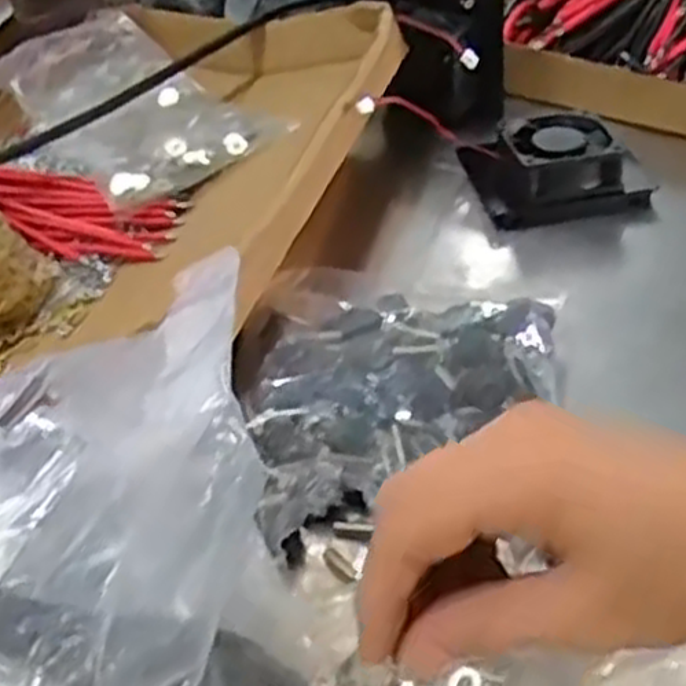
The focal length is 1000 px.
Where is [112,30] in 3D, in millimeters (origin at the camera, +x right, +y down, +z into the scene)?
(-144, -196, 638)

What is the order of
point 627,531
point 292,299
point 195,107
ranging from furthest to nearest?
1. point 195,107
2. point 292,299
3. point 627,531

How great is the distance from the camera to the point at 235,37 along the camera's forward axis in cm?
66.5

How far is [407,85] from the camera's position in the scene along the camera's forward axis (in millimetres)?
626

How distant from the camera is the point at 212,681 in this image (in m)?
0.30

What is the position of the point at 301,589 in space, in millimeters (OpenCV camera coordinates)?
(-16, 95, 391)

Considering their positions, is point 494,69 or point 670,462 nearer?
point 670,462

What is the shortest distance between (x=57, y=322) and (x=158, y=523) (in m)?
0.26

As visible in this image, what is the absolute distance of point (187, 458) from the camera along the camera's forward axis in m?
0.27

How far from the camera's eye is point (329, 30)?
0.63m

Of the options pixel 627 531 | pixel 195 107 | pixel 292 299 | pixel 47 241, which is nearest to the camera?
pixel 627 531

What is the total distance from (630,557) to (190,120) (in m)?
0.43

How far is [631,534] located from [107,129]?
417 mm

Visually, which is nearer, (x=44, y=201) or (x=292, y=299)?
(x=292, y=299)

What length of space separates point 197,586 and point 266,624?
0.228 feet

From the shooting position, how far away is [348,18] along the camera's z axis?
0.62 m

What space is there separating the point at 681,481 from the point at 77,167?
0.42 m

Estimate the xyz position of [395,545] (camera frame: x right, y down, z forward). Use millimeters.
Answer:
(15, 58, 286)

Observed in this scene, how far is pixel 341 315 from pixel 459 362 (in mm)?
62

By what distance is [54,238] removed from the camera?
1.772 feet

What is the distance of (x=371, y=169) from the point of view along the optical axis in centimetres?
65.0

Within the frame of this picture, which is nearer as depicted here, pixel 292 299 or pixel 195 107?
pixel 292 299

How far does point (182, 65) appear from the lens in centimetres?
65.0
